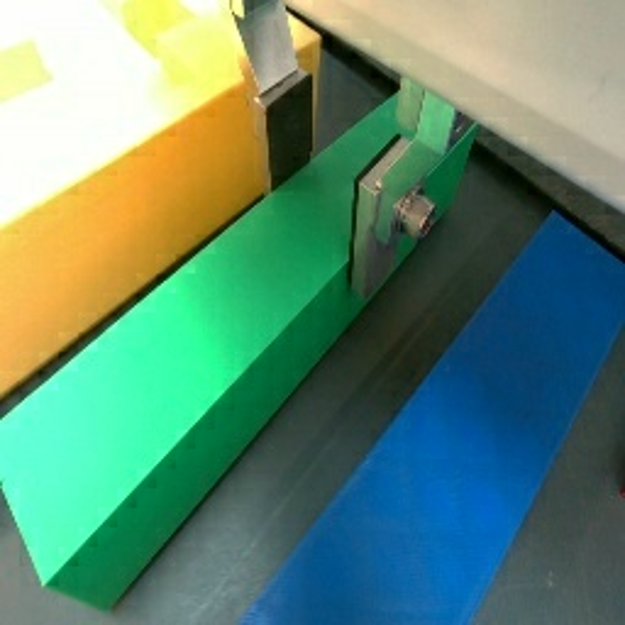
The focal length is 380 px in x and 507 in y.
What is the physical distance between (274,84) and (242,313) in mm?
68

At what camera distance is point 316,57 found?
0.18 metres

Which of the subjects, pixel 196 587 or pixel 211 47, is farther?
pixel 211 47

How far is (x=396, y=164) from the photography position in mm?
122

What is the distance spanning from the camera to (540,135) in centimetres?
6.0

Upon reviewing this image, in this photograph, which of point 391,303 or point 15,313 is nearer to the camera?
point 15,313

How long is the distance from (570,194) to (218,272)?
18.5 centimetres

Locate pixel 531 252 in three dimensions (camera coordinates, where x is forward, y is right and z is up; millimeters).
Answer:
(144, 86, 17)

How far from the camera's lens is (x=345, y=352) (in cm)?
16.3

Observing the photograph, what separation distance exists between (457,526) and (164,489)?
0.08 meters

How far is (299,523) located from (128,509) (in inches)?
2.19

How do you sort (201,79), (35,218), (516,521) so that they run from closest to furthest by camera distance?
(516,521), (35,218), (201,79)

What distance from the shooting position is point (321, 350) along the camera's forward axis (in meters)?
0.16

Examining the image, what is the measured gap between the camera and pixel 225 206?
0.591 feet

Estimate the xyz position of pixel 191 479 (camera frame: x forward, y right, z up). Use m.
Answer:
(0.125, -0.038, -0.042)

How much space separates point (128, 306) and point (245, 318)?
0.223 ft

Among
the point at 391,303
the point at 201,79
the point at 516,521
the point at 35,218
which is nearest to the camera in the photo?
the point at 516,521

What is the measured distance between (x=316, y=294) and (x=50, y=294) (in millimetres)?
96

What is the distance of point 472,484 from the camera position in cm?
10.3

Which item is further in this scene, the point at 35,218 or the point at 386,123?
the point at 386,123

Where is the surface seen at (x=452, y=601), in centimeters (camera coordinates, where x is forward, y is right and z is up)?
(9.0, 3.5, -5.2)

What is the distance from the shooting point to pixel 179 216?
163 millimetres

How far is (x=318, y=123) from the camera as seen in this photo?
0.770 ft
